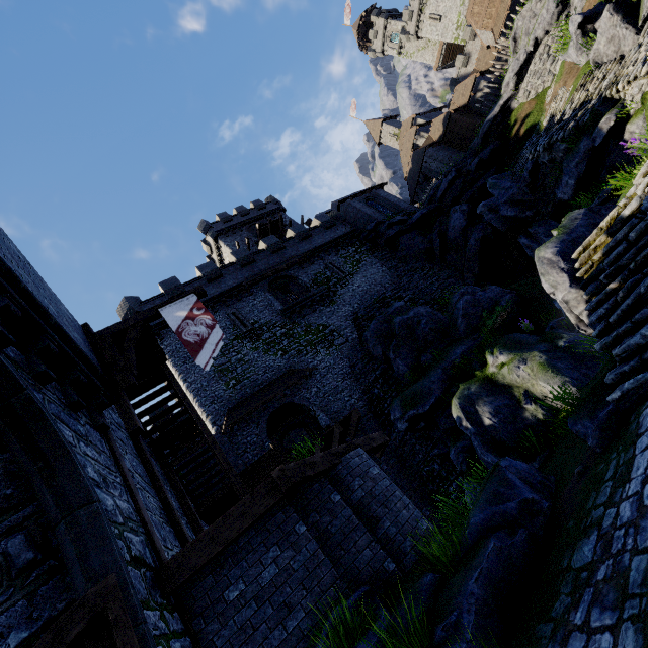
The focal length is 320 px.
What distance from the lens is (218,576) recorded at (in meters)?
5.64

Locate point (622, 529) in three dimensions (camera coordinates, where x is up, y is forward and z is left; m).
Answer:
(-2.13, 3.37, -3.10)

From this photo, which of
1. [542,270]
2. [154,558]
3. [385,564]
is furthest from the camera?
[542,270]

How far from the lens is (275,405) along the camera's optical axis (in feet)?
61.5

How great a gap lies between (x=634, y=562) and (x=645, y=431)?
5.72ft

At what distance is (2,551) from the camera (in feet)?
12.2

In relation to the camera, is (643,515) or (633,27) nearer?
(643,515)

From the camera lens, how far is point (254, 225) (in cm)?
4156

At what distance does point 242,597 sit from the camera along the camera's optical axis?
546cm

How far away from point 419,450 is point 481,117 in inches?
1448

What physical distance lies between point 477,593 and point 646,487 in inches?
94.0

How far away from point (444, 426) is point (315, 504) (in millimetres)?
8694

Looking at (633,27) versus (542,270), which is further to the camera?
(633,27)

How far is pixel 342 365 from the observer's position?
2088 centimetres

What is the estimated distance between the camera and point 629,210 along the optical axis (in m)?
6.07

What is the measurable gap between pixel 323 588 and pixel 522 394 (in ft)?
27.6

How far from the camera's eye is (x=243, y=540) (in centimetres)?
600

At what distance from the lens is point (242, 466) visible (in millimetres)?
16469

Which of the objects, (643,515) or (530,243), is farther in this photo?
(530,243)

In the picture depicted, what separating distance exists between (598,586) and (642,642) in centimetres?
85

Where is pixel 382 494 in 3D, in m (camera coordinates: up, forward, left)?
(-3.86, 7.33, -1.32)

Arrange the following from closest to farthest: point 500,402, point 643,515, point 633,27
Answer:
point 643,515 < point 500,402 < point 633,27

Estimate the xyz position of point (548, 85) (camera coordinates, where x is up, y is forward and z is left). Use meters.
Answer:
(17.70, 24.05, -16.64)
